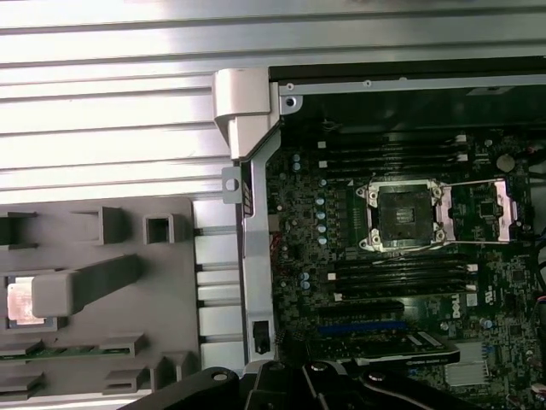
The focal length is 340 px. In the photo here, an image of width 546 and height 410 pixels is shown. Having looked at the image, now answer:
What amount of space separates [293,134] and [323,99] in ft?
0.413

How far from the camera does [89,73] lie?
379 mm

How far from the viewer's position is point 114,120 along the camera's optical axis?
1.241ft

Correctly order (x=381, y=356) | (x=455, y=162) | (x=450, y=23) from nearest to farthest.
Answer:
(x=381, y=356)
(x=455, y=162)
(x=450, y=23)

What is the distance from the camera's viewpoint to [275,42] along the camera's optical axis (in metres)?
0.383

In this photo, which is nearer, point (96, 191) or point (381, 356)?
point (381, 356)

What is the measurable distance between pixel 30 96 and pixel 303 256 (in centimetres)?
35.5

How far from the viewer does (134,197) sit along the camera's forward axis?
0.374 metres

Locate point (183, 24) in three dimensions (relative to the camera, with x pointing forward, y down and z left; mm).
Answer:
(383, -211, 101)

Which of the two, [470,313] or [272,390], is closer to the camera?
[272,390]

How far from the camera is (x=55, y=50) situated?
37.9 cm

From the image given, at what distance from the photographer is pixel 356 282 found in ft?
1.171

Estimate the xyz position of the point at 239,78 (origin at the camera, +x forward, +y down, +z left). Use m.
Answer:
(0.211, -0.082, 0.020)

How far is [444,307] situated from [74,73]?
484 mm

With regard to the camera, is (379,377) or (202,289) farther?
(202,289)

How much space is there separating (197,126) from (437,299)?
323 mm

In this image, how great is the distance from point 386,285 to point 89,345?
0.327 metres

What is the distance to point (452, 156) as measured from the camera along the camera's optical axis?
359mm

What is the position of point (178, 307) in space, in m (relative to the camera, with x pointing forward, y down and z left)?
(0.369, 0.107, 0.102)

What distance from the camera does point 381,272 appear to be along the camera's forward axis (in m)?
0.359

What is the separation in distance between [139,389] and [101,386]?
48 millimetres

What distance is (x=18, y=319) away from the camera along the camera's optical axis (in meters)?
0.350

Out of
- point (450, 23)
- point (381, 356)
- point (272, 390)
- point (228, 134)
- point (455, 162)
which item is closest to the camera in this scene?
point (272, 390)
